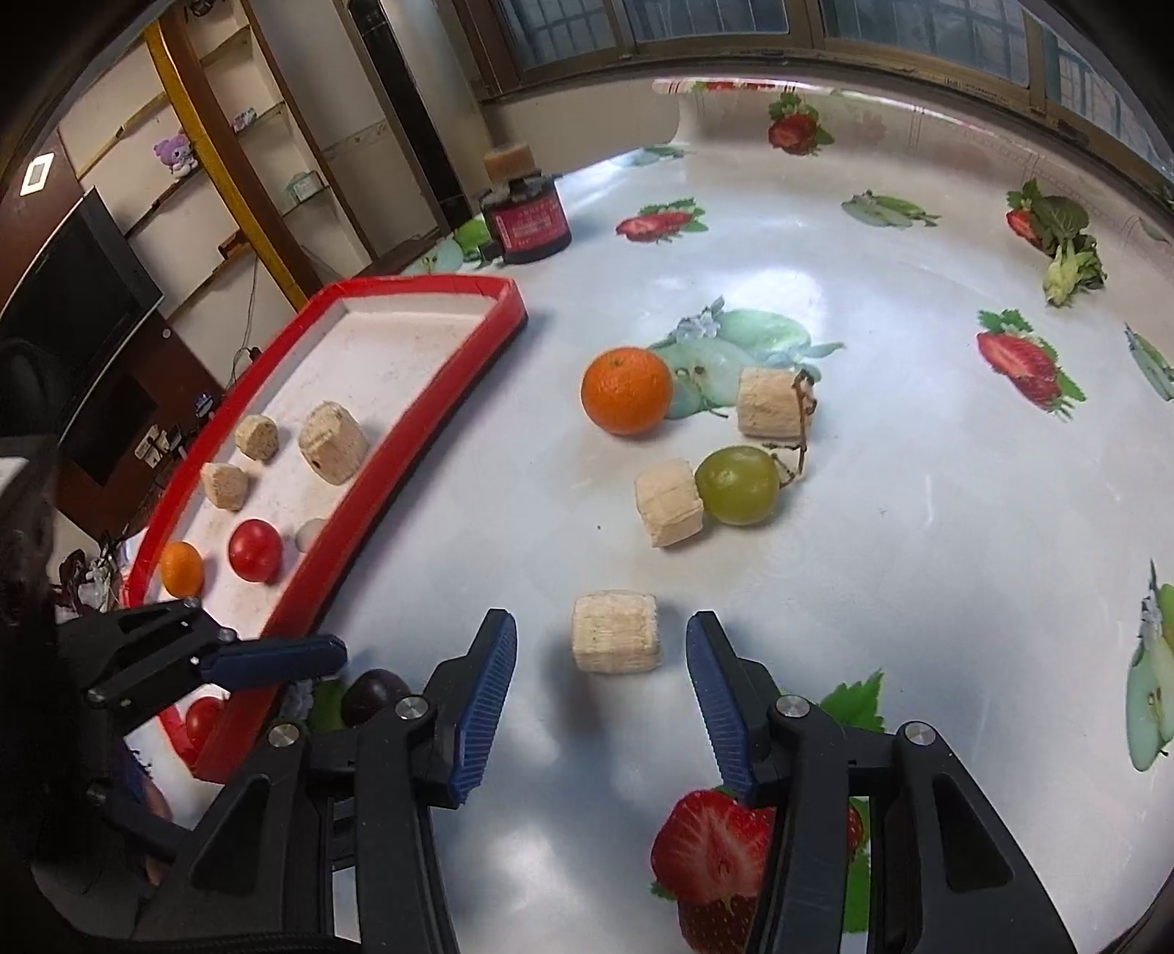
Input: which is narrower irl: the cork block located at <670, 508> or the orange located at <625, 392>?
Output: cork block
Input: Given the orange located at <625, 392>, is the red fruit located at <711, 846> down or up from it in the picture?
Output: down
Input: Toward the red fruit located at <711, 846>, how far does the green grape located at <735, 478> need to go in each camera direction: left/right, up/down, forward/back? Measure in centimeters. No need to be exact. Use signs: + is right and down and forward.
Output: -1, +10, -4
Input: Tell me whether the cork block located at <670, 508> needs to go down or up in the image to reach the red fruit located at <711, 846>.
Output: down
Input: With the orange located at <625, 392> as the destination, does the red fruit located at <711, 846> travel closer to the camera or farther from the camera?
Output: farther
